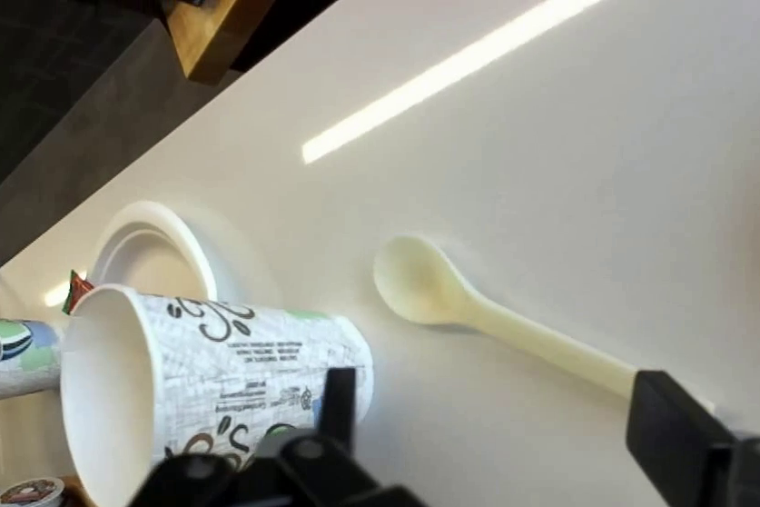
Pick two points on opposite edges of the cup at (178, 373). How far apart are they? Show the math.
Actual size ≈ 12.0 cm
Endpoints: (64, 419), (325, 315)
Size in pixels = sqrt((325 - 64)^2 + (419 - 315)^2) = 281 px
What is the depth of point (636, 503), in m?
0.225
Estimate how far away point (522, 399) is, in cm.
25.5
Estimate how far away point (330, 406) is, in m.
0.140
